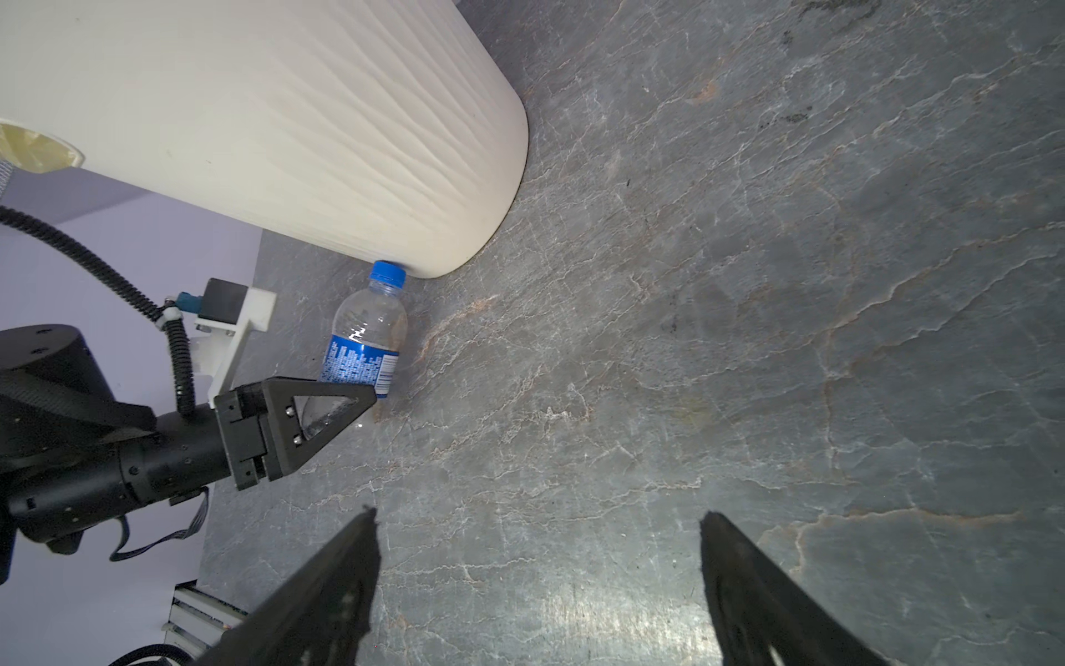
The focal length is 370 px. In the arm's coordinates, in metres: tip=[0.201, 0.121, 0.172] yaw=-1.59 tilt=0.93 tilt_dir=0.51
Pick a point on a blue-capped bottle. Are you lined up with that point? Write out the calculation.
Blue-capped bottle: pixel (360, 357)
Where the gripper would land if lowered straight down: (689, 481)
Offset right in the image ≈ -0.255 m
Offset up in the image ≈ 0.090 m
Image right, in the arm's axes = (cos(yaw), sin(yaw)) = (cos(-1.59), sin(-1.59)) = (-0.019, -1.000)
Image up, in the arm's axes = (-sin(yaw), cos(yaw)) = (1.000, -0.019)
Move = offset right × image right + offset up × image up = -0.255 × (-0.019, -1.000) + 0.090 × (1.000, -0.019) = (0.095, 0.253) m
Target = tip + move = (0.201, 0.121) + (0.095, 0.253) = (0.296, 0.374) m
Length of the move = √(0.095² + 0.253²) = 0.270 m
Lined up (within 0.02 m)? 0.270 ≥ 0.02, so no
